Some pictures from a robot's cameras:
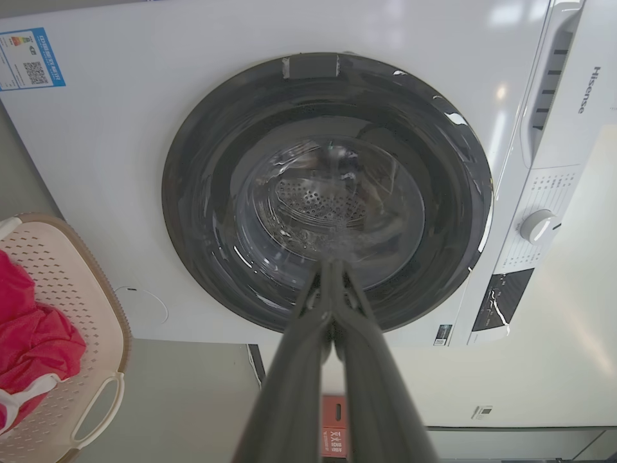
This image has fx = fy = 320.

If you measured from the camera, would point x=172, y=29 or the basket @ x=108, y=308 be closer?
point x=172, y=29
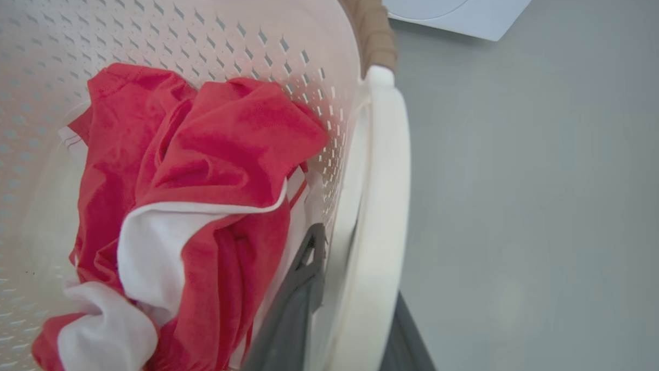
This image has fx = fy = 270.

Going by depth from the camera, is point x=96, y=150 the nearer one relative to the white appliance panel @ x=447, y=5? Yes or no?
yes
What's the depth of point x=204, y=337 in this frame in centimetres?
11.7
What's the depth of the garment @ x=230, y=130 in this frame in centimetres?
13.6
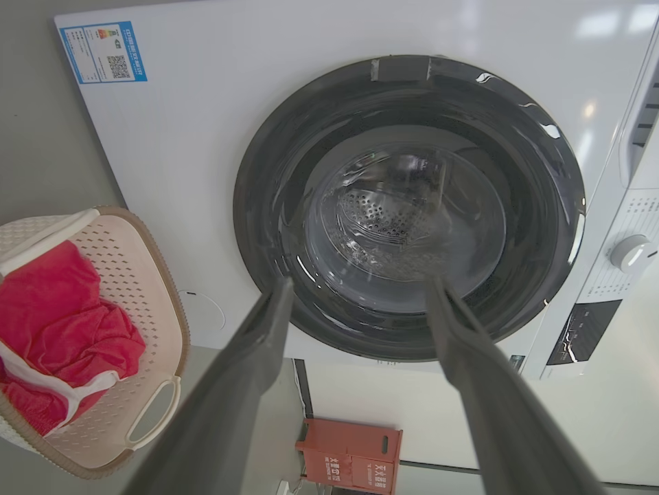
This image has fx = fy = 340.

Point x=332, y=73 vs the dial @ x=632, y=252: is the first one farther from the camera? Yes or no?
no
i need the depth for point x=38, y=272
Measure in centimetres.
46.6
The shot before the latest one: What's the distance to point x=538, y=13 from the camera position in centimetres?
22.7
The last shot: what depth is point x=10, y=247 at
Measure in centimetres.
35.2
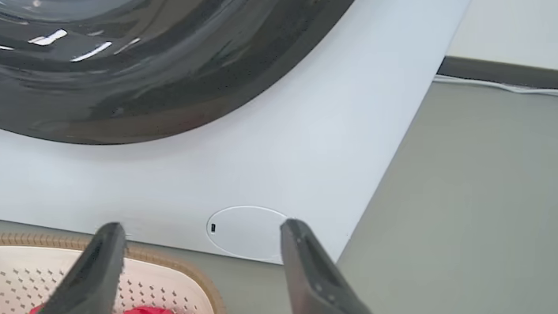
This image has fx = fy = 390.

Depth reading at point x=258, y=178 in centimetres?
40.8
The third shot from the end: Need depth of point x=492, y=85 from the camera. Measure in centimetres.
21.7
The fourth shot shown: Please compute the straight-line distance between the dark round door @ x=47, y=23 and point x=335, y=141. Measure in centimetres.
26.4
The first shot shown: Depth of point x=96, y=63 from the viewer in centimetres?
43.9
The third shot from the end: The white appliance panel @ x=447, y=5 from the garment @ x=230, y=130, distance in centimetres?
19.7
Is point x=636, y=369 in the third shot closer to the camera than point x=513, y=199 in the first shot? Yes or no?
no
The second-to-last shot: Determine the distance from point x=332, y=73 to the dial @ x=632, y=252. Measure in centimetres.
54.1
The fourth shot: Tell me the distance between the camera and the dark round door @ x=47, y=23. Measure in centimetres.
27.8
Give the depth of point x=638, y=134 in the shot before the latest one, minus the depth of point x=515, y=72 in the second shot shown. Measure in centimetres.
19.5
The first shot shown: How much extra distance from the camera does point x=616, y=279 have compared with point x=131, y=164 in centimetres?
47.5
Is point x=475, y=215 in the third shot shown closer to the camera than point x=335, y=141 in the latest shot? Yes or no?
no
